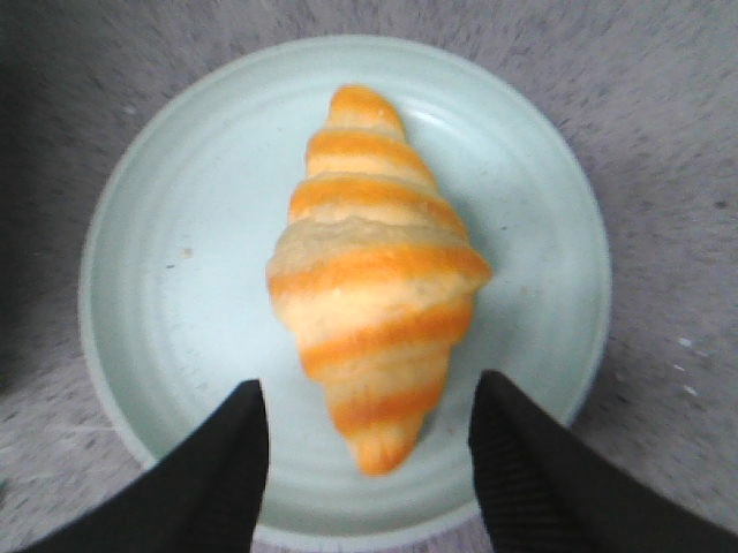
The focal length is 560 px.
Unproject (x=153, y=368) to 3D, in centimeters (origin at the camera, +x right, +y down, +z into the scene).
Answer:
(-8.8, 4.1, 22.7)

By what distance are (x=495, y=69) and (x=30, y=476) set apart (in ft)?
0.895

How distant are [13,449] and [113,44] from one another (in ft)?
0.655

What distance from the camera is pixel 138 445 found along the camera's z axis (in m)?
0.203

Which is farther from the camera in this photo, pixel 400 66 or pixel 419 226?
pixel 400 66

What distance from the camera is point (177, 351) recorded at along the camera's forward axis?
234 mm

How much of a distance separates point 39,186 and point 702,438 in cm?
30.8

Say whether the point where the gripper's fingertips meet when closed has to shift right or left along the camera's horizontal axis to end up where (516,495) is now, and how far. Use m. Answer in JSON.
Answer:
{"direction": "right", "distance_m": 0.022}

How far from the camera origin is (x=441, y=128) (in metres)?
0.261

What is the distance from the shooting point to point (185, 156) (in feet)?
0.837

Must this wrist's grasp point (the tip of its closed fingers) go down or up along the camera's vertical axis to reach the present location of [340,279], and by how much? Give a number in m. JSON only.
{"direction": "up", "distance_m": 0.027}

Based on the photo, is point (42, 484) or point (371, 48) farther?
point (371, 48)

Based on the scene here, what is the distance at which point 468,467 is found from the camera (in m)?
0.214

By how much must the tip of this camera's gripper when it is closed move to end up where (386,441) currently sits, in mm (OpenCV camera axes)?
(4, 31, 82)

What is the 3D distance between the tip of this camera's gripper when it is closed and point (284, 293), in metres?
0.100

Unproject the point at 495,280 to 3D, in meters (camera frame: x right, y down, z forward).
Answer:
(0.052, 0.007, 0.240)

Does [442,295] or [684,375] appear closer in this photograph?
[442,295]

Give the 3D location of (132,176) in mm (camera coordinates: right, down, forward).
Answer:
(-103, -37, 242)

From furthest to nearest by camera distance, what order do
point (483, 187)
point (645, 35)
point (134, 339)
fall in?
point (645, 35), point (483, 187), point (134, 339)

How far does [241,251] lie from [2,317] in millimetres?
106

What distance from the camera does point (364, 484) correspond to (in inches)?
8.30

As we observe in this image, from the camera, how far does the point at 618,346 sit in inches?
9.35

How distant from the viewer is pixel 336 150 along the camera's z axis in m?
0.227

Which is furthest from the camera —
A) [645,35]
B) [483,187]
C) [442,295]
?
[645,35]

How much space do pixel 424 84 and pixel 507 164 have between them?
54mm

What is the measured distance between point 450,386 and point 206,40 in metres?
0.213

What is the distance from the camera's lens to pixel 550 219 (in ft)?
0.783
